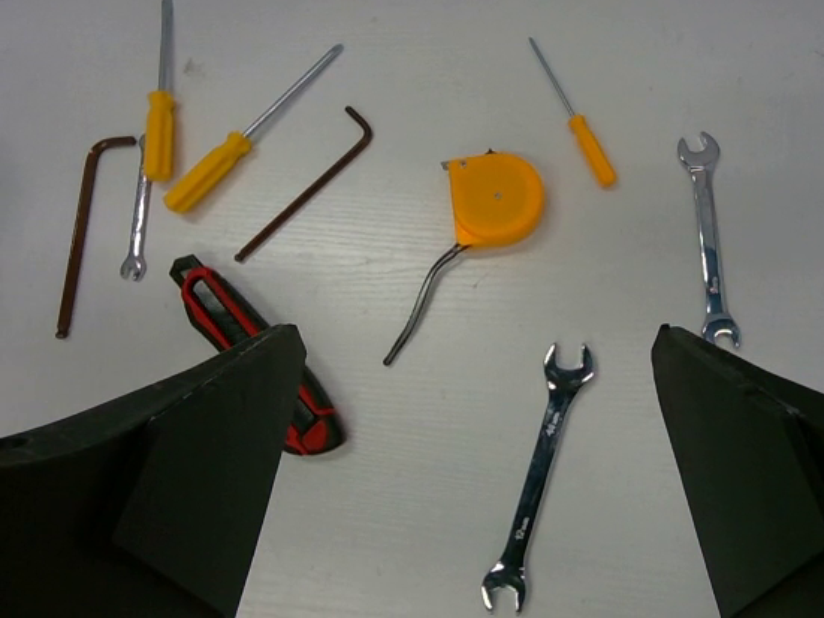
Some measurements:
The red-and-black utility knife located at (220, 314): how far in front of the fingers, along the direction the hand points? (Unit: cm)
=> 12.5 cm ahead.
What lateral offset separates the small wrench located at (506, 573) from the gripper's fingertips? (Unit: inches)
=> From here, 0.7 in right.
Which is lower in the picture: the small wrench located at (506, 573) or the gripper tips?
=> In the picture, the small wrench located at (506, 573) appears lower than the gripper tips.
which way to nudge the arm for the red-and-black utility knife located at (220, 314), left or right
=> Left, I think.
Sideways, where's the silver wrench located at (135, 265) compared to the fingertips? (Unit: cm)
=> Close to 22.9 cm left.
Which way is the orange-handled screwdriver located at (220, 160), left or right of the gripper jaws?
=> The orange-handled screwdriver located at (220, 160)? left.
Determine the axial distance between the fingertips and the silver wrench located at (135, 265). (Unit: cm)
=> 17.0 cm in the pointing direction.
